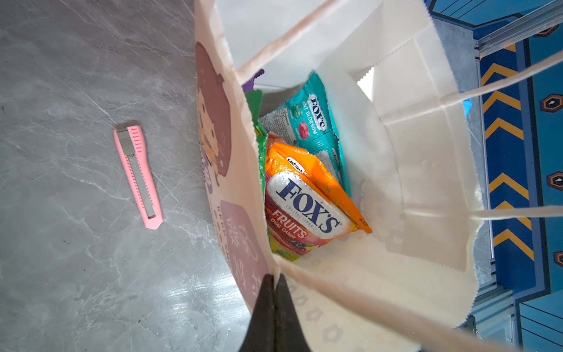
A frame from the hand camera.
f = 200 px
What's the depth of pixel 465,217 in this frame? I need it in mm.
132 millimetres
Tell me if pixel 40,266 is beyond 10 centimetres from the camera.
yep
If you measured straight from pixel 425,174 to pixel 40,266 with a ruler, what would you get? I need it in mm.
445 millimetres
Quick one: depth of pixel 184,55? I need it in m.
0.321 metres
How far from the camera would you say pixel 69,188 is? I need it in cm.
26.7 centimetres
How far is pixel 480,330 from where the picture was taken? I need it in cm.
56.8 centimetres
